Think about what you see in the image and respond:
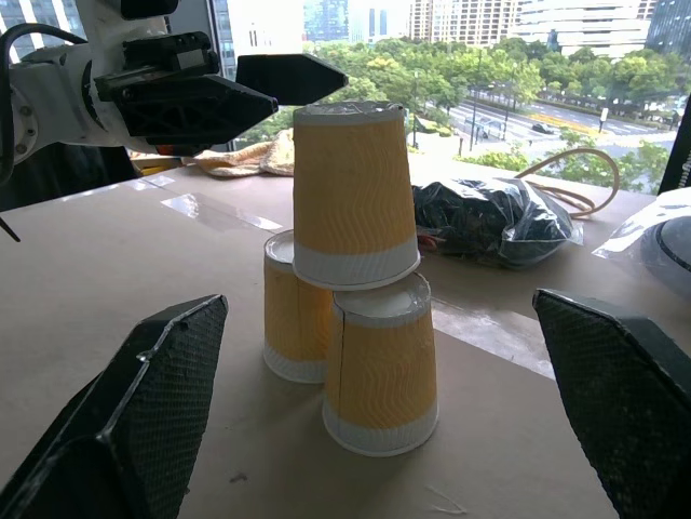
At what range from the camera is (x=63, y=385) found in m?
0.299

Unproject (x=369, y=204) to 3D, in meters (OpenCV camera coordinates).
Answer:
(0.013, -0.024, 0.191)

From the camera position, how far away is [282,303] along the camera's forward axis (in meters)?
0.267

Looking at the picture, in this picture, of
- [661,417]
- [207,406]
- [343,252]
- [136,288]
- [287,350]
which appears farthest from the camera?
[136,288]

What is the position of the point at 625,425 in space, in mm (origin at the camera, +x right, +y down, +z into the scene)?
(46, 27, 69)

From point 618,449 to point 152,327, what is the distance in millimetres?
82

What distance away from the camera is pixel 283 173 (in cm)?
68.4

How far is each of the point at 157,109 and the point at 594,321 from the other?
0.657 ft

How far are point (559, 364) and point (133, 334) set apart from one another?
8.4cm

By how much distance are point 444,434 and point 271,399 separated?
109mm

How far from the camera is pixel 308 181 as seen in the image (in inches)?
7.63

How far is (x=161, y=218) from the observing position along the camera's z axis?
56.1 centimetres

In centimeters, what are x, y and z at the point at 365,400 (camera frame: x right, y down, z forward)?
(1.3, 7.3, 22.2)

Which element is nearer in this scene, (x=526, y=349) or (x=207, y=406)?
(x=207, y=406)

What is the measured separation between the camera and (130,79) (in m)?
0.210

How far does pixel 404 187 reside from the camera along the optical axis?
200 mm

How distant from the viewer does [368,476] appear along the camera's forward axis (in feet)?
0.725

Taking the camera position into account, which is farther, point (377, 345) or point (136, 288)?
point (136, 288)

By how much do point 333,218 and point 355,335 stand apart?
0.060 m

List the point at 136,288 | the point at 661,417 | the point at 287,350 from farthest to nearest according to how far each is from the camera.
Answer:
the point at 136,288 → the point at 287,350 → the point at 661,417

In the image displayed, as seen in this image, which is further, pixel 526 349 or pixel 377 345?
pixel 526 349

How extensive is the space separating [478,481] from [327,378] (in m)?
0.093

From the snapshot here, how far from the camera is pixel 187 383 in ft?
0.256
